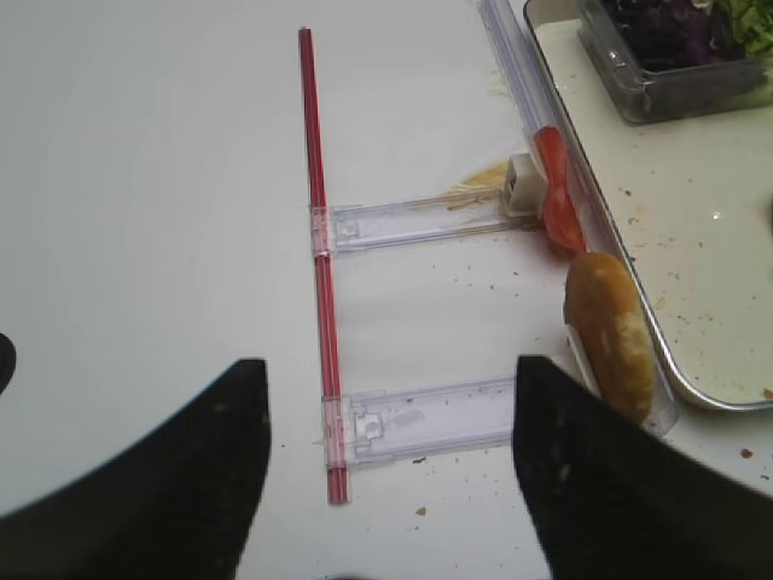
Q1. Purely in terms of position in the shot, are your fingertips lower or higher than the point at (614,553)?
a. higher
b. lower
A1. a

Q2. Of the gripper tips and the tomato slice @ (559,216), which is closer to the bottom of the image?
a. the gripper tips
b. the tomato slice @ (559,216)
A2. a

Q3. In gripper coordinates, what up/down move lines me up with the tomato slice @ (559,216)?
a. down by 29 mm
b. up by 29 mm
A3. a

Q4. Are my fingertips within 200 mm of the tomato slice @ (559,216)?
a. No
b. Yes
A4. a

